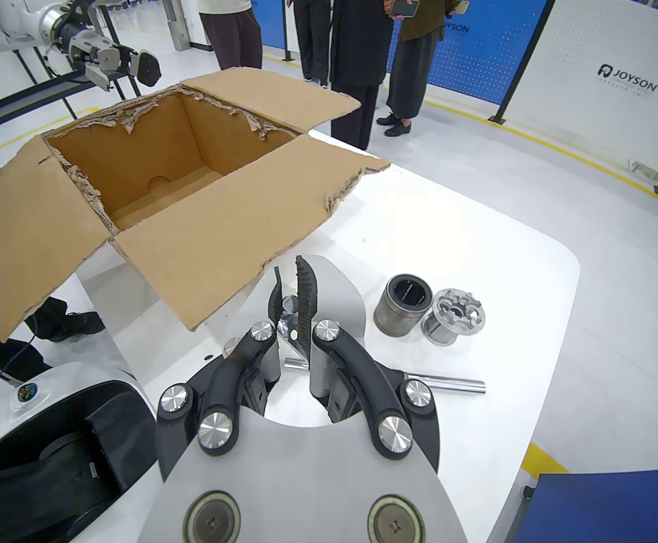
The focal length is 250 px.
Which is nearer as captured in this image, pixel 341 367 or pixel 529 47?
pixel 341 367

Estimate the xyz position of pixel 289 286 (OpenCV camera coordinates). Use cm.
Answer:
(-4.3, 3.3, 35.5)

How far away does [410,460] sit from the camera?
0.175 feet

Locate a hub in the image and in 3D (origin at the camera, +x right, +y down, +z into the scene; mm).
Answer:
(452, 315), at (144, 57, 260)

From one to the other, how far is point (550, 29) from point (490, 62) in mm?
482

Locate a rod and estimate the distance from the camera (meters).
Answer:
(447, 384), 0.263 meters

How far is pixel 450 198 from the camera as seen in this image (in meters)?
0.47

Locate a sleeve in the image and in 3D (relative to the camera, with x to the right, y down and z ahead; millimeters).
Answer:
(402, 304), at (87, 44, 256)

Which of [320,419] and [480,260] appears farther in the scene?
[480,260]

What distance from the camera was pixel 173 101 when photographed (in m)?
0.42

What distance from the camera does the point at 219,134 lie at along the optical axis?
42.5 centimetres

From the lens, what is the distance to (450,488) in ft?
0.71

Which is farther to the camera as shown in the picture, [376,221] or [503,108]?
[503,108]

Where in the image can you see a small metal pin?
[286,306]

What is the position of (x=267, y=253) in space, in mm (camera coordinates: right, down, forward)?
(-38, -7, 181)

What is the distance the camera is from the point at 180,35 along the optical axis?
3438 mm

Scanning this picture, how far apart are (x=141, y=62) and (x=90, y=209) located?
409 mm

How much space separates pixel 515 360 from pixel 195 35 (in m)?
5.19

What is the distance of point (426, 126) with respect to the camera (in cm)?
209.8

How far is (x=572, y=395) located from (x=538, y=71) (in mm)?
2452

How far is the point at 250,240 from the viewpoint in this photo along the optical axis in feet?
0.62
